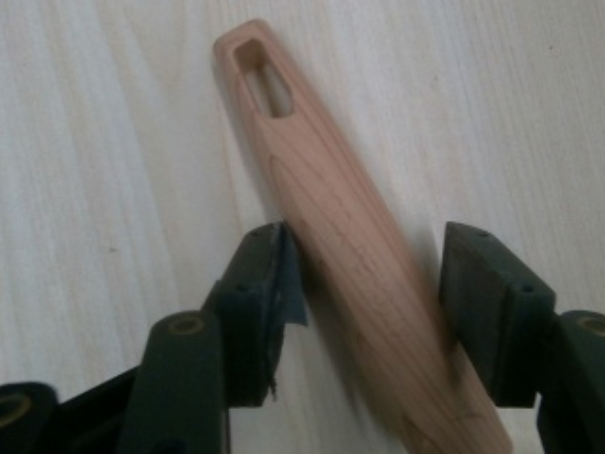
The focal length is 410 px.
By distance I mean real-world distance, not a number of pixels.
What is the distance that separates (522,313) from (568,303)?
65 mm

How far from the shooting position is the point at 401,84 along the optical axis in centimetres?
11.7

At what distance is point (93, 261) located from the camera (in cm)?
11.4

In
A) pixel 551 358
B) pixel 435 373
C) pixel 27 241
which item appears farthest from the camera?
pixel 27 241

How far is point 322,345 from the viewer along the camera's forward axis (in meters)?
0.114

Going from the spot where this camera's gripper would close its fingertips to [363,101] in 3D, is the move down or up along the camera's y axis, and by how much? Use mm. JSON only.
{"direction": "up", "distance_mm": 42}

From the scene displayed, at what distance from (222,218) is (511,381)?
0.079 m

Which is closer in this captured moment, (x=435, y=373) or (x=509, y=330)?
(x=509, y=330)

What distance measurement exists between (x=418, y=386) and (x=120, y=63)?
0.115m

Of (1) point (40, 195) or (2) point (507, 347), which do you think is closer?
(2) point (507, 347)

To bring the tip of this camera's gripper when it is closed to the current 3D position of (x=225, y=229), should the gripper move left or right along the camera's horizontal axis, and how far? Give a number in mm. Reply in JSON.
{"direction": "left", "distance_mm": 36}

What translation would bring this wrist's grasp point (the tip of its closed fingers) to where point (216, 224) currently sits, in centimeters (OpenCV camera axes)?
(-3.9, -0.7, 0.3)

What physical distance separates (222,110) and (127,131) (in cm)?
2.6

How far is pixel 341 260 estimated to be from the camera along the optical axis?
0.102 m

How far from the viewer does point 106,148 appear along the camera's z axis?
115 millimetres

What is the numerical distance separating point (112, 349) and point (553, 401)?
10.4cm

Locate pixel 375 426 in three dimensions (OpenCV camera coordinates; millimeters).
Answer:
(20, 56, 113)

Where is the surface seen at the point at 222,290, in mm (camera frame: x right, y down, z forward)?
(-13, 10, 68)

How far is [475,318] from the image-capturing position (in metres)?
0.077

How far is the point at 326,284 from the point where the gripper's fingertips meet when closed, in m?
0.023

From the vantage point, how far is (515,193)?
116 millimetres

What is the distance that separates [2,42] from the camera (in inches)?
4.55

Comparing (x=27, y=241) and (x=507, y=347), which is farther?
(x=27, y=241)

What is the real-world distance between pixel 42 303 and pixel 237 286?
74mm

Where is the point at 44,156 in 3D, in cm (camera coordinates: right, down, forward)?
(-7.0, -1.9, 11.4)

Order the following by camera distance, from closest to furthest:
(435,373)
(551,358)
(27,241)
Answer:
(551,358) < (435,373) < (27,241)

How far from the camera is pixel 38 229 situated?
11.4 centimetres
